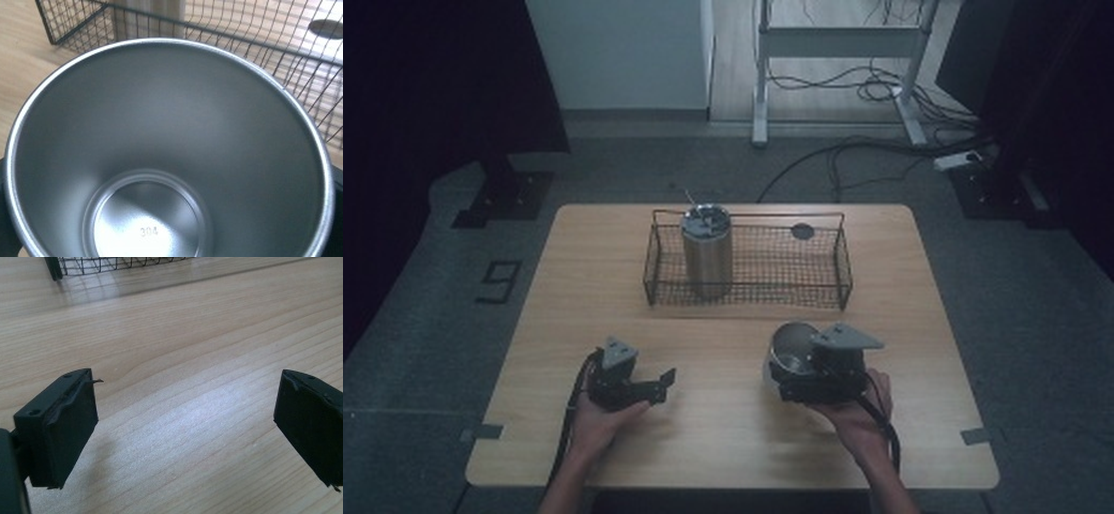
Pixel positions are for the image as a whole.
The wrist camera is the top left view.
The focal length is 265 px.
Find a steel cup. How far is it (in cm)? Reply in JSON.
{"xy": [169, 169], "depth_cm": 11.2}
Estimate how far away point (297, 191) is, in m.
0.072
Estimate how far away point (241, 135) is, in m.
0.088
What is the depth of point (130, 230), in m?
0.104
